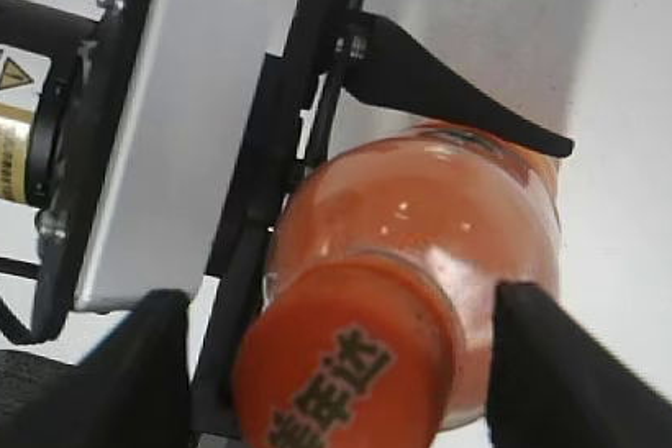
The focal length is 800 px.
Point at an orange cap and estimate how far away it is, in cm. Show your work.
Position in the image: (343, 370)
Edge pixels: (264, 313), (432, 439)
Size in pixels = √((432 − 264)² + (439 − 313)²) = 210 px
True size ≈ 2.8 cm
Depth = focal length × true size / size in pixels = 800 × 2.8 / 210 = 10.7 cm
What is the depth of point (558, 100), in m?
0.330
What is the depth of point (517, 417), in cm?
10.5
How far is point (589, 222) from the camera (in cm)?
33.6
